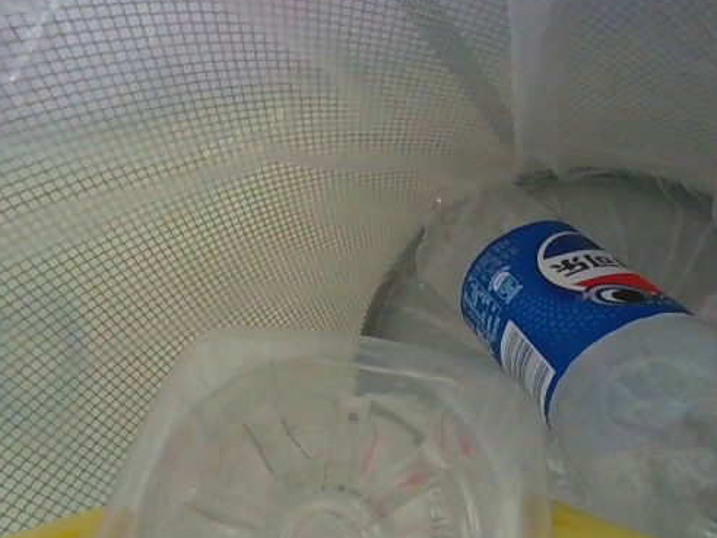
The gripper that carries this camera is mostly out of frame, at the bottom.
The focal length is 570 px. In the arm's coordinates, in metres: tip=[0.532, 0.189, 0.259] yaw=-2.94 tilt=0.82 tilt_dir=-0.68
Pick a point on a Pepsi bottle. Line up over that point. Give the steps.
Pepsi bottle: pixel (560, 307)
Going straight down, the gripper lands at: (303, 531)
Error right in the picture ≈ 0.020 m
Error up in the picture ≈ 0.051 m
Picture right, in the arm's axes = (cos(yaw), sin(yaw)) = (cos(-2.94), sin(-2.94)) = (-0.980, -0.200)
Picture up, in the arm's axes = (-sin(yaw), cos(yaw)) = (0.200, -0.980)
Move = error right × picture right + error up × picture up = 0.020 × (-0.980, -0.200) + 0.051 × (0.200, -0.980) = (-0.009, -0.054) m
Goal = tip + move = (0.532, 0.189) + (-0.009, -0.054) = (0.523, 0.135) m
Length of the move = √((-0.009)² + (-0.054)²) = 0.055 m
Lined up already (within 0.02 m)? 0.055 ≥ 0.02, so no
